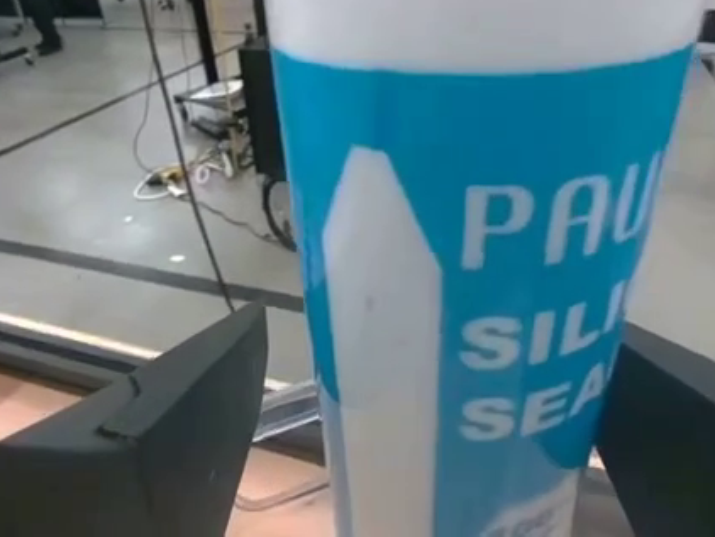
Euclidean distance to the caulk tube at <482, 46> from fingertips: 0.072 m.
